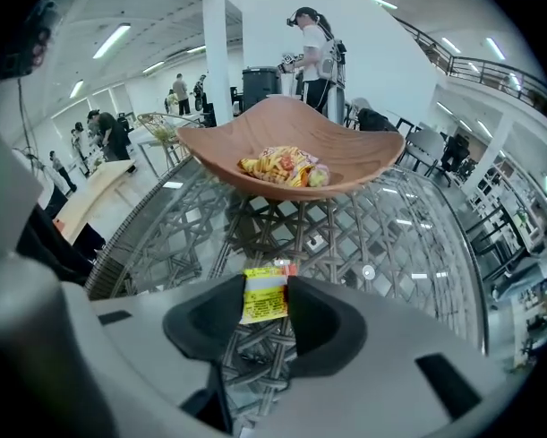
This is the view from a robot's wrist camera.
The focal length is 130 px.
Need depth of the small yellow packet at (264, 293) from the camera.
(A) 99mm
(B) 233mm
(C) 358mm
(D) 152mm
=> (A) 99mm
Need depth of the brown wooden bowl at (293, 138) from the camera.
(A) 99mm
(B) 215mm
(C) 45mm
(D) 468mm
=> (B) 215mm
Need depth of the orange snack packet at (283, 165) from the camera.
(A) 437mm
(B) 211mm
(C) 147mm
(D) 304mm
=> (C) 147mm
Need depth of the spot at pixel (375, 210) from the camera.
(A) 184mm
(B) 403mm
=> (A) 184mm
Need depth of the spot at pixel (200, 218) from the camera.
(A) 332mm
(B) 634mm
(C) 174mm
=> (C) 174mm
